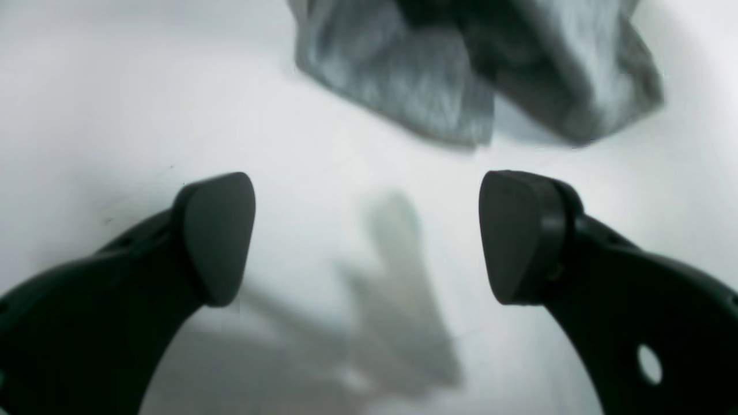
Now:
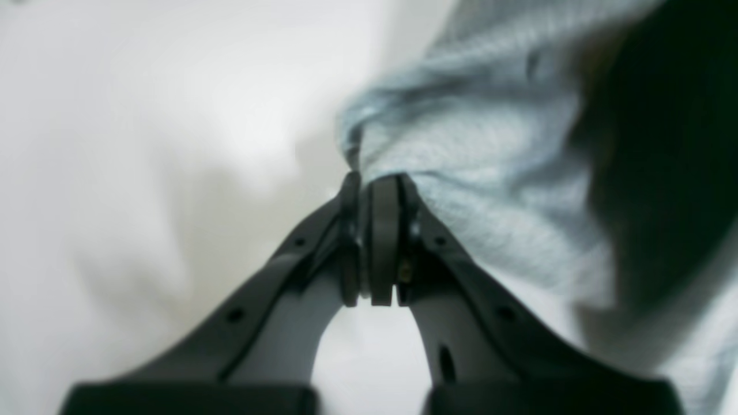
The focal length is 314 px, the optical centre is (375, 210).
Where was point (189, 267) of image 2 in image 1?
out of view
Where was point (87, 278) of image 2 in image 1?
out of view
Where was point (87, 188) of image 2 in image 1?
out of view
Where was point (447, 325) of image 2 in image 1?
on the gripper
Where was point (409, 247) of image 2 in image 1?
on the gripper
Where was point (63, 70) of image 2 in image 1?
out of view
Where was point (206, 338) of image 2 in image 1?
on the gripper
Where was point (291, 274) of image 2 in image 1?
on the gripper
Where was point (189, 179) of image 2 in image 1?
out of view
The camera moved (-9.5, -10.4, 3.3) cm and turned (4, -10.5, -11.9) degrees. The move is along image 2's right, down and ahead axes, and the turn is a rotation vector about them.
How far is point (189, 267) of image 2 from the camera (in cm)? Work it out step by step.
Same point in image 1: out of view, so can't triangulate
Depth ≈ 19.4 cm
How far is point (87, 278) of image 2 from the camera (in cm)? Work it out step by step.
Same point in image 1: out of view, so can't triangulate
Depth ≈ 19.9 cm
